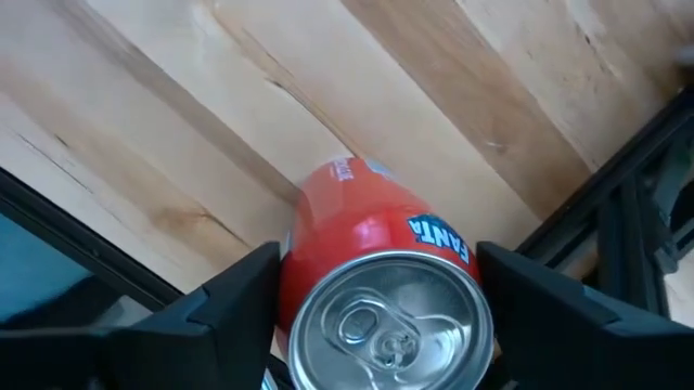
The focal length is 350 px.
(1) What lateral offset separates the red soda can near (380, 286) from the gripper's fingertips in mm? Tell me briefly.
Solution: Something like 4 mm to the left.
